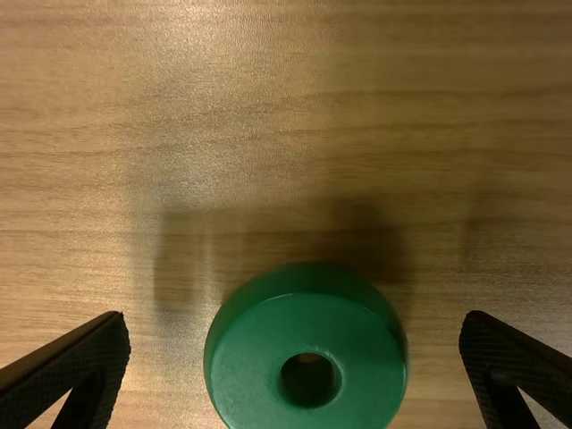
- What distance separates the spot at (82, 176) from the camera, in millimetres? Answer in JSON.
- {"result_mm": 99}
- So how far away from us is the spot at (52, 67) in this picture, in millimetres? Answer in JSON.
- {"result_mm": 92}
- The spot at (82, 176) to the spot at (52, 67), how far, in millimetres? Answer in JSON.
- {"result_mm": 30}
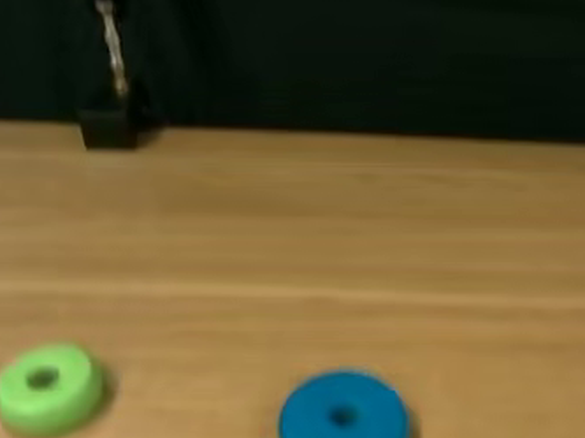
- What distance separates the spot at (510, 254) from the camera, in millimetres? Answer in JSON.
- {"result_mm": 487}
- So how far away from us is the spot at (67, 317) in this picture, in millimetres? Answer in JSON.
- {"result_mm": 450}
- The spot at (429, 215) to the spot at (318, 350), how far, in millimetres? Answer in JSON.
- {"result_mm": 171}
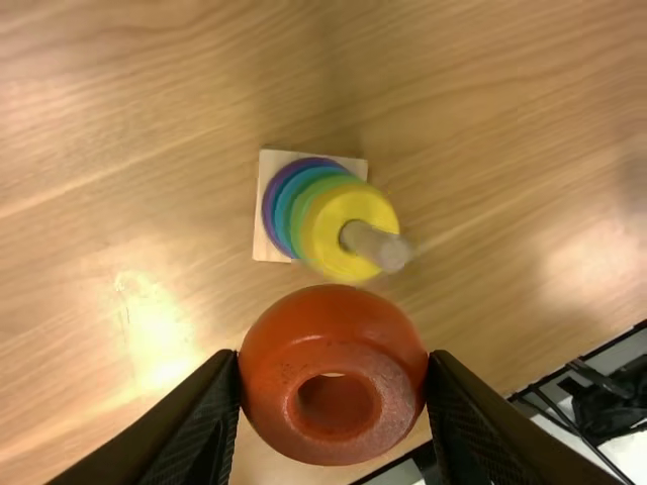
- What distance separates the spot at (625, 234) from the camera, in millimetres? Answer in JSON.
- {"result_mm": 405}
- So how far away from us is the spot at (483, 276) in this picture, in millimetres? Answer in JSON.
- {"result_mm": 373}
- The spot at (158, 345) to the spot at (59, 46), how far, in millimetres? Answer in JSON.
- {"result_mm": 226}
